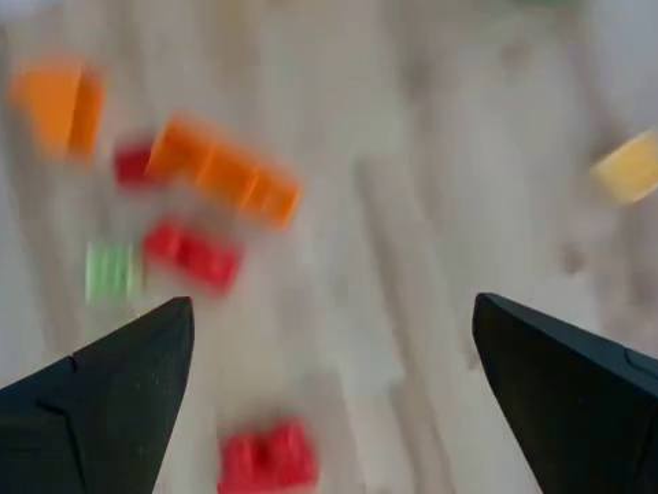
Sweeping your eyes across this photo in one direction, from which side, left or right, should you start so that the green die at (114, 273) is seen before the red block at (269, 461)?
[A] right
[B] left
B
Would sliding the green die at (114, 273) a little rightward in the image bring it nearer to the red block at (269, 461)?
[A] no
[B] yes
B
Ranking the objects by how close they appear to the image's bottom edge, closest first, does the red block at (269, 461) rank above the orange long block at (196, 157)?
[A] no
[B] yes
B
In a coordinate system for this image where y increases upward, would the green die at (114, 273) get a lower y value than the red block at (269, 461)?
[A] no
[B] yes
A
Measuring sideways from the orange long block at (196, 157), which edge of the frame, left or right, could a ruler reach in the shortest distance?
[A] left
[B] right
A
